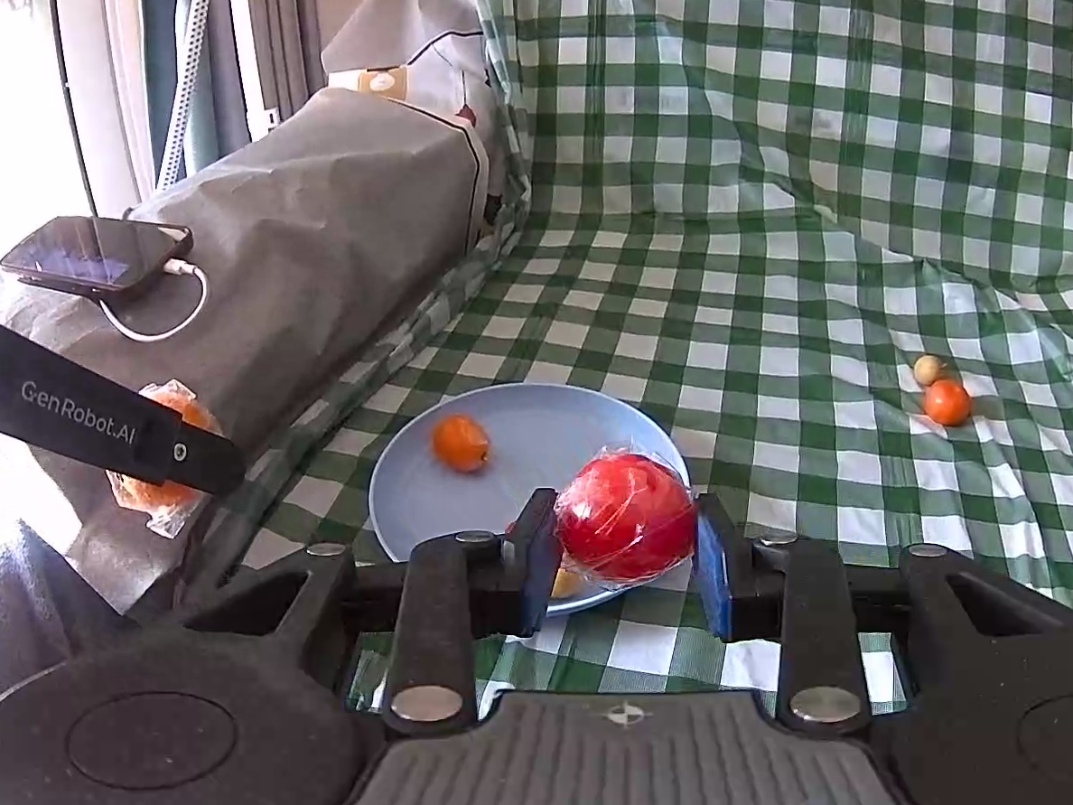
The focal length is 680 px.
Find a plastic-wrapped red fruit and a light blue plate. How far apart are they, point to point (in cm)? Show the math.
Plastic-wrapped red fruit: pixel (627, 516), depth ≈ 12.0 cm
Light blue plate: pixel (546, 430), depth ≈ 46.4 cm
Gap across the image ≈ 6.4 cm
Depth gap = 46.4 - 12.0 = 34.4 cm
Total distance = √(gap across the image² + depth gap²) = √(6.4² + 34.4²) = 35.0 cm
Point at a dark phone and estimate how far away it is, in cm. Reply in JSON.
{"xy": [80, 255], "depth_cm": 32.0}
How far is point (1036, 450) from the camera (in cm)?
45.4
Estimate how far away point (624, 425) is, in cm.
45.5
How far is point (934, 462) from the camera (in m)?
0.451
